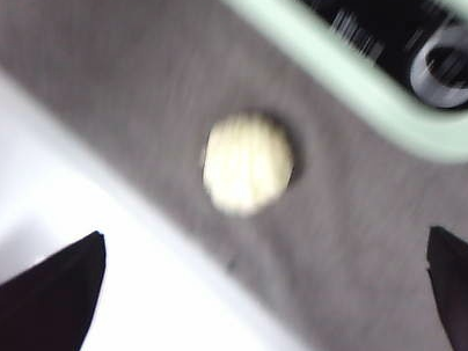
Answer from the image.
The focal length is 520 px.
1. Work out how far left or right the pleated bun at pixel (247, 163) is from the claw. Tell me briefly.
1.2cm to the left to line up with the pleated bun at pixel (247, 163).
